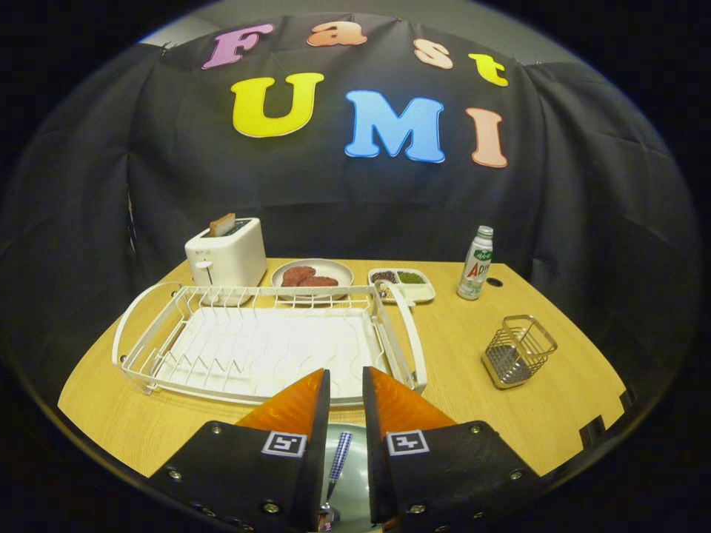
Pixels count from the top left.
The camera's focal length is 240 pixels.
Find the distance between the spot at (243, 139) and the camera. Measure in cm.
Around 64.0 centimetres.
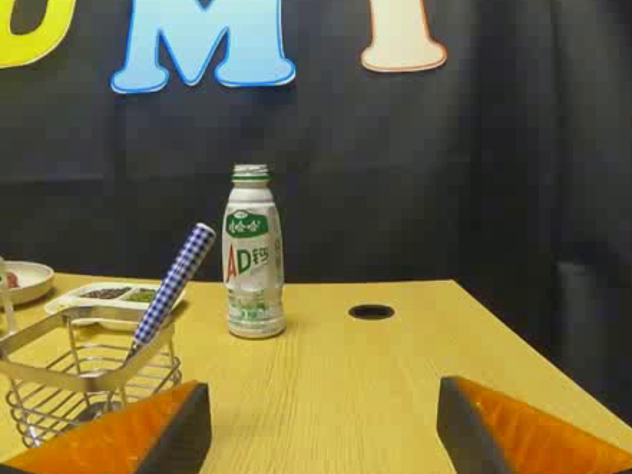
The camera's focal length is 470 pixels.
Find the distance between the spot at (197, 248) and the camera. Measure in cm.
Around 27.4 centimetres.
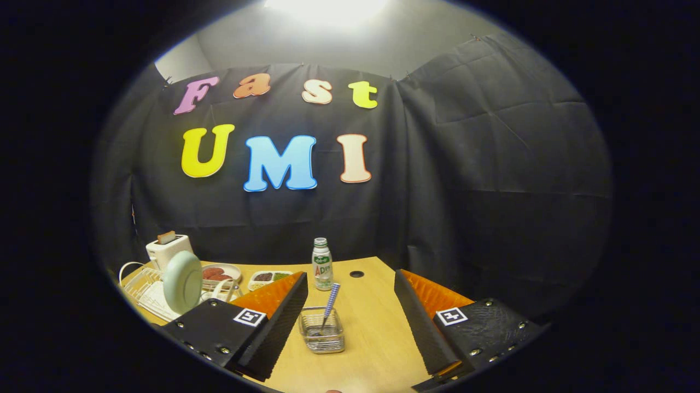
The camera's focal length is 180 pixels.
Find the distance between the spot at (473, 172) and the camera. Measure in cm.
Around 64.5 centimetres.
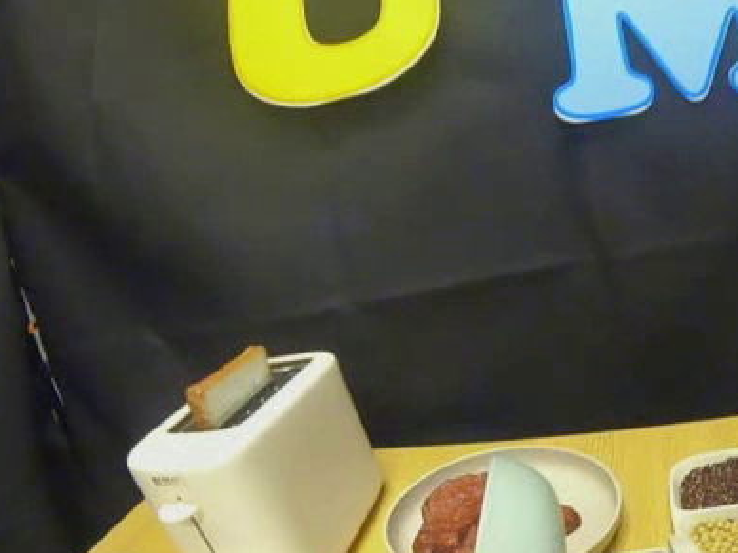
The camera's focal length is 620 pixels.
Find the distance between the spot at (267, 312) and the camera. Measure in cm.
Around 79.6 centimetres.
